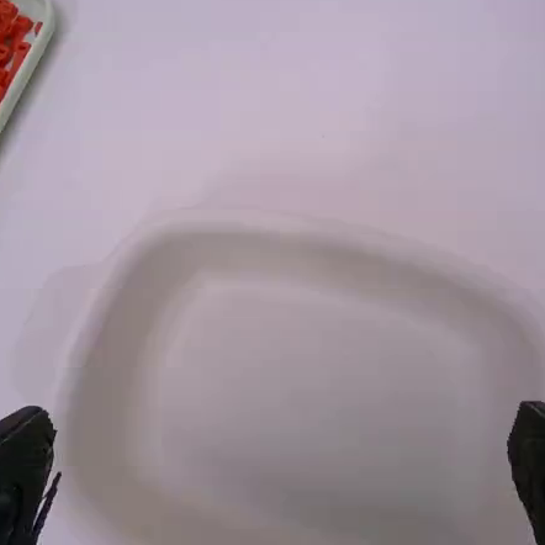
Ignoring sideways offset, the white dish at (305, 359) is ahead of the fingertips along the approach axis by 4.3 in.
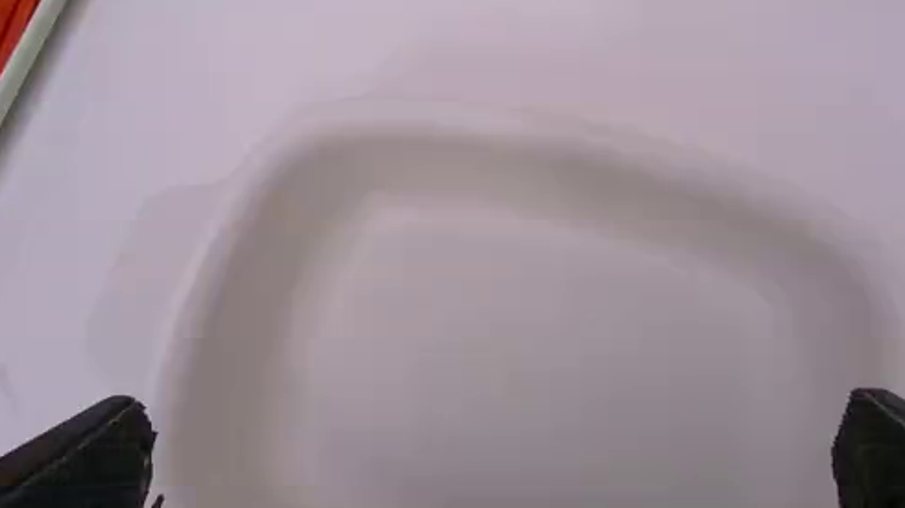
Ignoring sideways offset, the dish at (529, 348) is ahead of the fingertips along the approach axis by 4.1 in.
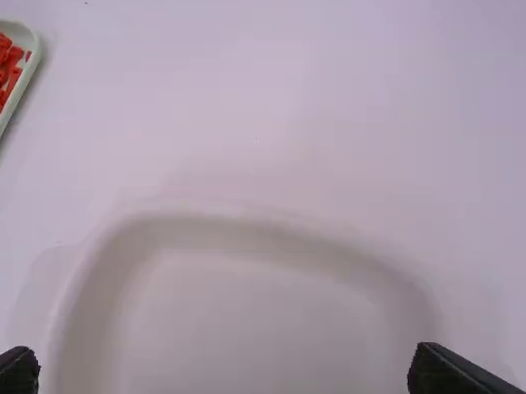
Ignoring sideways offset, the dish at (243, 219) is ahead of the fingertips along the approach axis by 4.7 in.
